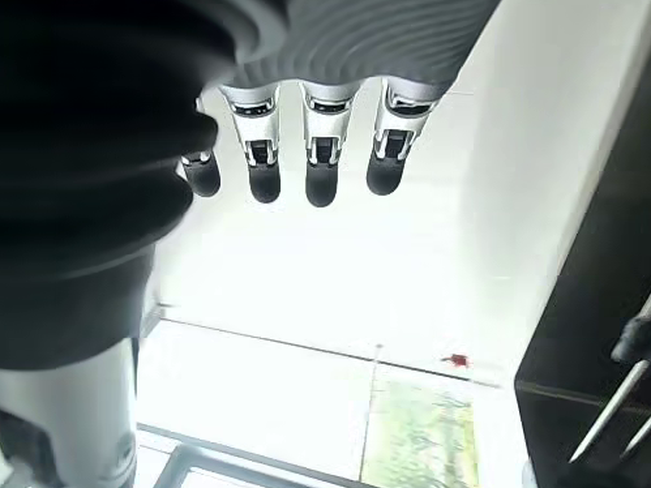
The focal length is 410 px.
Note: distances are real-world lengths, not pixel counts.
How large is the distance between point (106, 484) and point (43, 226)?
5.2 cm

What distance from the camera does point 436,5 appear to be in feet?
0.26

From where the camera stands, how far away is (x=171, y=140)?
0.05 meters

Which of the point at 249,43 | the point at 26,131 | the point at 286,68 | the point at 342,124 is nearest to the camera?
the point at 26,131

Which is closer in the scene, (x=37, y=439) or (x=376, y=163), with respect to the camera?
(x=37, y=439)

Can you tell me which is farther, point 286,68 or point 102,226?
point 286,68

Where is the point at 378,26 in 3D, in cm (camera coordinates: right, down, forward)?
(1.0, -4.1, 8.1)

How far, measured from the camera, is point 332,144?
16.9cm

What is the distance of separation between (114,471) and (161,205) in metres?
0.05

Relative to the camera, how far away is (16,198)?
0.04 m

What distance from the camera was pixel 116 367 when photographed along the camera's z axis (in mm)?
61

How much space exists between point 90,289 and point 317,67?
0.215 feet

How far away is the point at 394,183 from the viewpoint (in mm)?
193

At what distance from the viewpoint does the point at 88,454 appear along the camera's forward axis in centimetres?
6.5

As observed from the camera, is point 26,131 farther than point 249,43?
No

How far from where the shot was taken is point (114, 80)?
0.04 m

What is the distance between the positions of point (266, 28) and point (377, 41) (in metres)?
0.03

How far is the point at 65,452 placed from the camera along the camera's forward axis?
6.2 cm

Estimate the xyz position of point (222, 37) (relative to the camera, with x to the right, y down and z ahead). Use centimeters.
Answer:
(-1.4, -2.9, 5.7)

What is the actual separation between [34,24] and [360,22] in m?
0.06

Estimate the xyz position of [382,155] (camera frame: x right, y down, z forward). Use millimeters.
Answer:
(24, -37, 179)

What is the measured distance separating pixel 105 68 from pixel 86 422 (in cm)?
5.3

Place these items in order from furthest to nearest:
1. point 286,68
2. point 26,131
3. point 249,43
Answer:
1. point 286,68
2. point 249,43
3. point 26,131
